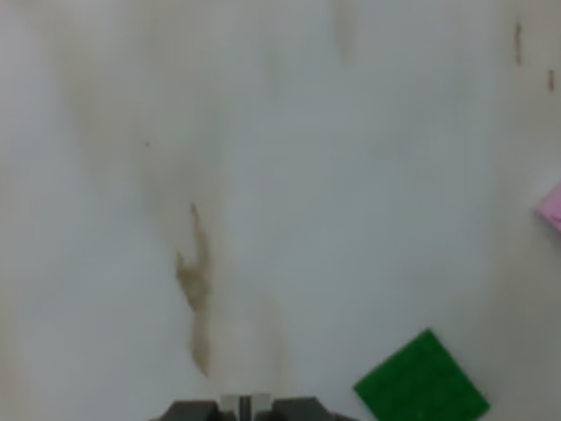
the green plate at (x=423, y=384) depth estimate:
297 mm.
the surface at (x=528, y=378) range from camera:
300 mm.
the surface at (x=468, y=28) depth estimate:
291 mm.
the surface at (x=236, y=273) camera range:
299 mm.
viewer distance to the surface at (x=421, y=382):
297 mm.
